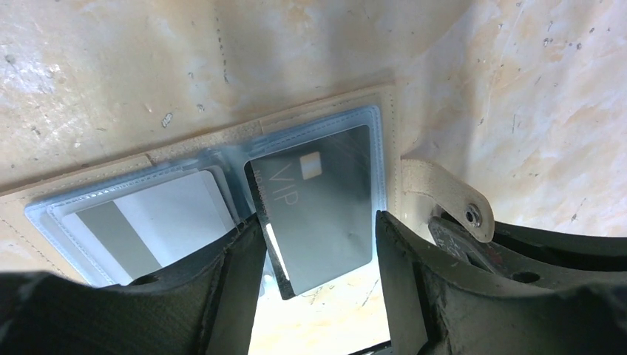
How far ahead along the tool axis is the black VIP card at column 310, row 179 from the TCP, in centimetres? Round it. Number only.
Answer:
1
